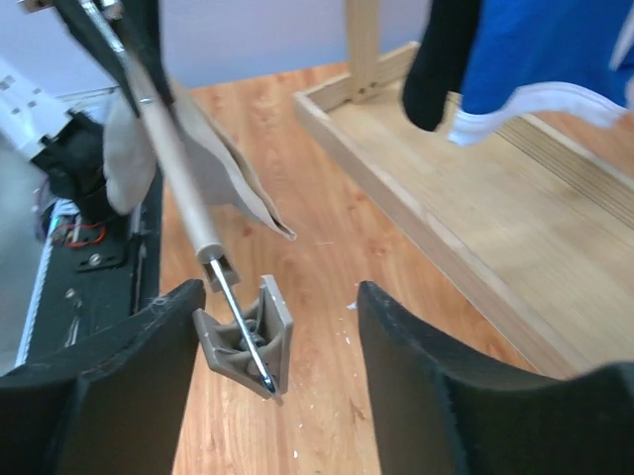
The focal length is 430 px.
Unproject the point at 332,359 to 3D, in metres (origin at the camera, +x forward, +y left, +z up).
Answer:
(0.454, -0.016, -0.130)

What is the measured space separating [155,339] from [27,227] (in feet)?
2.03

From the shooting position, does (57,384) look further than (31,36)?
No

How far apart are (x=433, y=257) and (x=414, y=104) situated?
0.28 meters

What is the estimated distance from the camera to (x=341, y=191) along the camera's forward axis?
59.0 cm

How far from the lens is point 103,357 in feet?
0.26

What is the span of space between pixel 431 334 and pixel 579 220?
0.53 m

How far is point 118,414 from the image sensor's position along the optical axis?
78 millimetres

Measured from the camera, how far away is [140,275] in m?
0.54

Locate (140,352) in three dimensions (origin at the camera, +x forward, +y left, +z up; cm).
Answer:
(8.7, 3.7, -2.4)

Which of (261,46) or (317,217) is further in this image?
(261,46)

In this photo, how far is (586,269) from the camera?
493 mm

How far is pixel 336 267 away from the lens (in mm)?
520

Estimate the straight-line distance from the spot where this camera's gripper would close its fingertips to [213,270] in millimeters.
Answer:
26

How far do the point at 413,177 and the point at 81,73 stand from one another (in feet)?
1.99

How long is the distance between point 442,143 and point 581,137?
20.0cm

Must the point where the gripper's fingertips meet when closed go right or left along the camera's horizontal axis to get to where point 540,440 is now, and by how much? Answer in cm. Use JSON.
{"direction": "right", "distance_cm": 3.6}

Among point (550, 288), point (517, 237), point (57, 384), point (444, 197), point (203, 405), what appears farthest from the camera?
point (444, 197)

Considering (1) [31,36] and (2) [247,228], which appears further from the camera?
(1) [31,36]

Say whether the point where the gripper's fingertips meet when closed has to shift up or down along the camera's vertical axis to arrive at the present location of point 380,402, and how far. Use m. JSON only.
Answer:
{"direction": "down", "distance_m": 0.024}

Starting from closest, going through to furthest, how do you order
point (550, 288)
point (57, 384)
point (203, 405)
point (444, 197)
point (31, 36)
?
point (57, 384)
point (203, 405)
point (550, 288)
point (444, 197)
point (31, 36)

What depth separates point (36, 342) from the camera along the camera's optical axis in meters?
0.48

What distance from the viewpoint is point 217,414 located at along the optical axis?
42.8 centimetres

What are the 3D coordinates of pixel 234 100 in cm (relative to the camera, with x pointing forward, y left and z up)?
(72.6, 14.3, 23.6)

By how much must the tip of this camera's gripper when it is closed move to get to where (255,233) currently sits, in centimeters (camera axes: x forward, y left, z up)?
(40.9, 6.9, 2.5)

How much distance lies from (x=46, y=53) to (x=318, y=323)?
64.7 cm

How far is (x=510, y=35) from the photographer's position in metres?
0.19
